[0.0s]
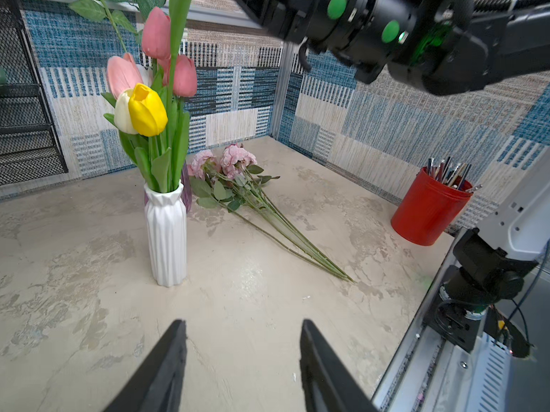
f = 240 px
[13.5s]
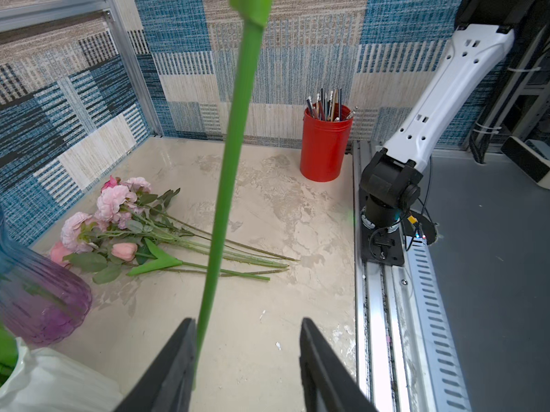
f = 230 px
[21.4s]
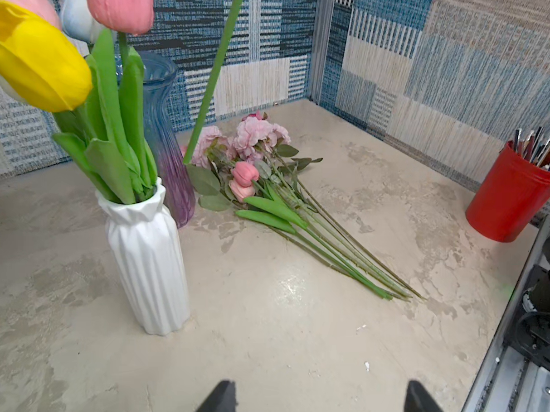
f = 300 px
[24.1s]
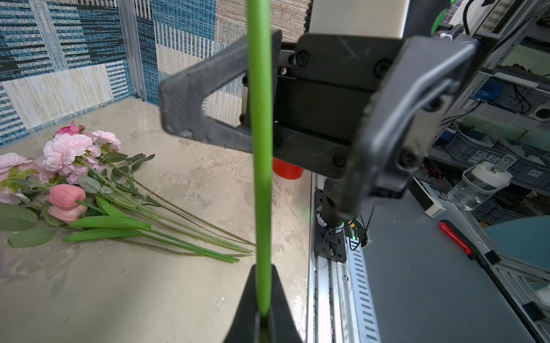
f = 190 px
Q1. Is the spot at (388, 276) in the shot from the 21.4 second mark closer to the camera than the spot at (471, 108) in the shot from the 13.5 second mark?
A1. yes

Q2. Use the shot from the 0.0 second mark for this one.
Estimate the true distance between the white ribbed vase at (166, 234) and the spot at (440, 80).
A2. 360 millimetres

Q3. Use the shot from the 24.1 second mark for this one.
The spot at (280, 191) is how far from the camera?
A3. 542 millimetres

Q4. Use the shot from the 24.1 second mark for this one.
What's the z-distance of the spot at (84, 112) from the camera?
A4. 617 millimetres

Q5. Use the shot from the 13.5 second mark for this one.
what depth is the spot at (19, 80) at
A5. 455 millimetres

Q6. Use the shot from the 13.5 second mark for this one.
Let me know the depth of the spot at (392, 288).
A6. 425 millimetres

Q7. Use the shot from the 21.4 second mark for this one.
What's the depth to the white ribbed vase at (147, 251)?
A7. 295 millimetres

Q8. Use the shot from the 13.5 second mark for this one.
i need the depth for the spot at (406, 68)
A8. 595 millimetres

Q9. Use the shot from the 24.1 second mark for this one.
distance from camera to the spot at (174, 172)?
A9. 498 millimetres

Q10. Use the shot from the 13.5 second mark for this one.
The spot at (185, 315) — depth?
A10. 386 millimetres

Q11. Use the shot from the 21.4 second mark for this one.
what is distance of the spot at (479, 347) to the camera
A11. 373 millimetres

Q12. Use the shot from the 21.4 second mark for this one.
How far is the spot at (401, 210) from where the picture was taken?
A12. 588 millimetres

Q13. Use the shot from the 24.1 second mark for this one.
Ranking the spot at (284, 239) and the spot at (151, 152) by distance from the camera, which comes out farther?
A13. the spot at (151, 152)

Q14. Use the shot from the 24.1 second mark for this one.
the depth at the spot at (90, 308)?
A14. 268 millimetres

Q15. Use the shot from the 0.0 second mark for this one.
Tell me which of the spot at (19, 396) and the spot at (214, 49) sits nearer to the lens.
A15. the spot at (19, 396)

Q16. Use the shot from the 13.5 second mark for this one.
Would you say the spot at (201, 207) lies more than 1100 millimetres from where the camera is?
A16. no

